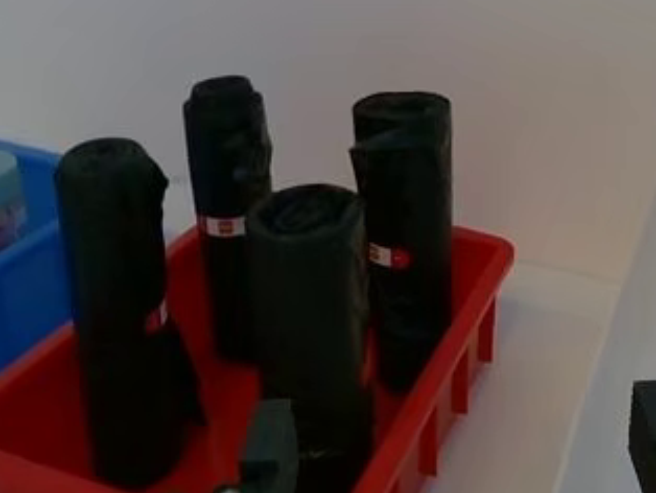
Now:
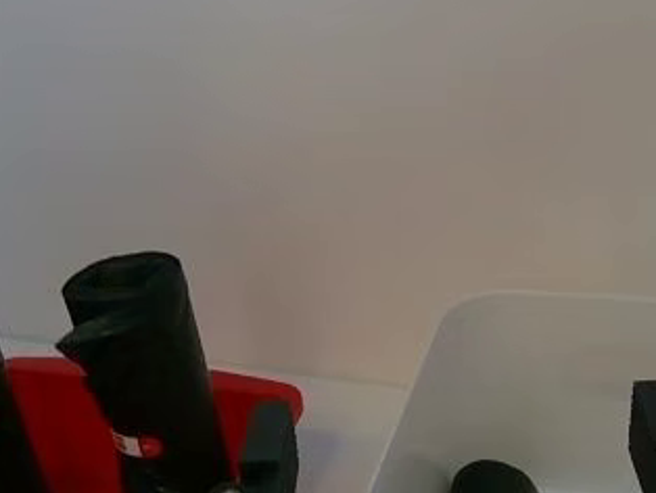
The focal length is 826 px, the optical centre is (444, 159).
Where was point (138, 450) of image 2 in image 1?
[390, 260]
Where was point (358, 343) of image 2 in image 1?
[540, 229]
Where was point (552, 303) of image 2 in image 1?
out of view
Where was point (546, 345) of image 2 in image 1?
out of view
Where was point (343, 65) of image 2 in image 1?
out of view
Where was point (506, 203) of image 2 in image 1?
out of view
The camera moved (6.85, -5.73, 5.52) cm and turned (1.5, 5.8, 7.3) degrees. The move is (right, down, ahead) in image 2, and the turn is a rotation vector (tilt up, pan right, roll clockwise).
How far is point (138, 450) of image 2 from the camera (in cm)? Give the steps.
Match in image 1: (390, 260)
Lens distortion: small
With the camera's turn undone = (390, 260) rotated by (-1.5, -5.8, -7.3) degrees = (320, 295)
Parallax in x = 320 - 138 = 182 px
Pixels from centre = 320 - 444 = -124 px
Depth = (focal length * move right - pixels from centre * move ahead) / parallax = (826 * 6.85 - (-124) * 5.52) / 182 = (5658.1 - (-684.48)) / 182 = 6342.58 / 182 = 34.8 cm
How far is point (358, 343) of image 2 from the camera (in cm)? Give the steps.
Match in image 1: (540, 229)
Lens distortion: small
With the camera's turn undone = (540, 229) rotated by (-1.5, -5.8, -7.3) degrees = (466, 243)
Parallax in x = 466 - 358 = 108 px
Pixels from centre = 466 - 444 = 22 px
Depth = (focal length * move right - pixels from centre * move ahead) / parallax = (826 * 6.85 - 22 * 5.52) / 108 = (5658.1 - 121.44) / 108 = 5536.66 / 108 = 51.3 cm
